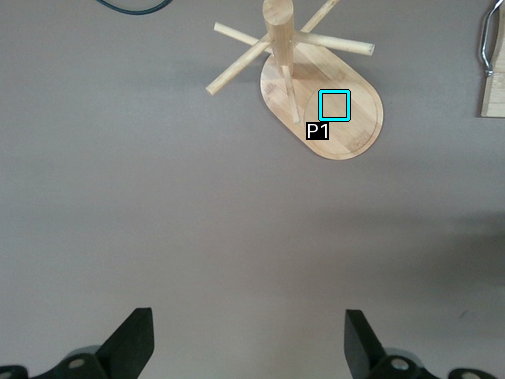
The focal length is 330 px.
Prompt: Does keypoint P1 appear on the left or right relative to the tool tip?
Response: Right

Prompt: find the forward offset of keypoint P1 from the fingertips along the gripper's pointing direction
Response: 383 millimetres

